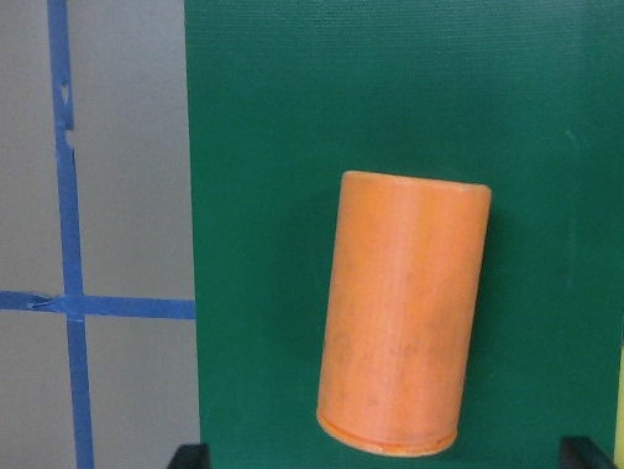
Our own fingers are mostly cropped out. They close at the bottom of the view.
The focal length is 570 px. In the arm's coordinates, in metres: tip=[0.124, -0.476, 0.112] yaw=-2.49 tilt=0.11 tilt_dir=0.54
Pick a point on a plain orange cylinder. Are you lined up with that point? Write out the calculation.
Plain orange cylinder: at (408, 246)
Where the gripper would land: (382, 435)
Error right in the picture ~ 0.008 m
Error up in the picture ~ 0.057 m
Picture right, in the arm's axes = (cos(yaw), sin(yaw)) = (cos(-2.49), sin(-2.49)) = (-0.795, -0.606)
Picture up, in the arm's axes = (-sin(yaw), cos(yaw)) = (0.606, -0.795)
Move = error right * picture right + error up * picture up = 0.008 * (-0.795, -0.606) + 0.057 * (0.606, -0.795) = (0.028, -0.050) m
Target = tip + move = (0.124, -0.476) + (0.028, -0.050) = (0.152, -0.526) m
Distance to move = sqrt(0.028**2 + (-0.050)**2) = 0.057 m
Lined up (within 0.02 m)? 0.057 >= 0.02, so no
